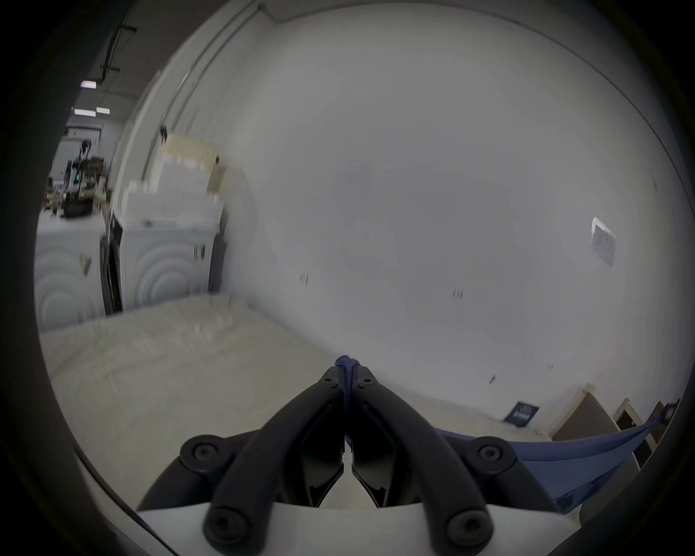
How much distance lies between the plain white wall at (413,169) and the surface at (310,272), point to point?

About 629 millimeters.

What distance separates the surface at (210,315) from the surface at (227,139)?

About 1256 millimeters apart.

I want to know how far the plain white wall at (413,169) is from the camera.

Somewhere near 715 millimeters.

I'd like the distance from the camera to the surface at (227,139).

Estimated at 1101 millimeters.

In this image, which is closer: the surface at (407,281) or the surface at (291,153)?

The surface at (407,281), I think.

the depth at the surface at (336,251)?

The depth is 870 millimeters.

